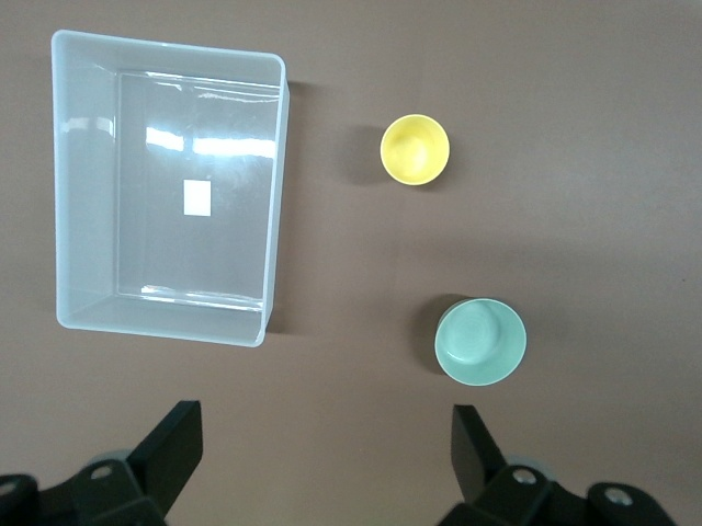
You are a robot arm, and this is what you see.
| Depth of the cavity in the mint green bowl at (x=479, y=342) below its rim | 1.5 inches |
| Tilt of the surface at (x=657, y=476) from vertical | 90° |
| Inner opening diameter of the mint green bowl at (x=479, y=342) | 4.2 inches |
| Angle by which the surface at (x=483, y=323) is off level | 3° |
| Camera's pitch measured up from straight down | 9° |
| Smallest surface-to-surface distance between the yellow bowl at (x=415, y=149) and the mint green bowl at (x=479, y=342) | 6.8 inches |
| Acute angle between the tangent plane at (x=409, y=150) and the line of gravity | 78° |
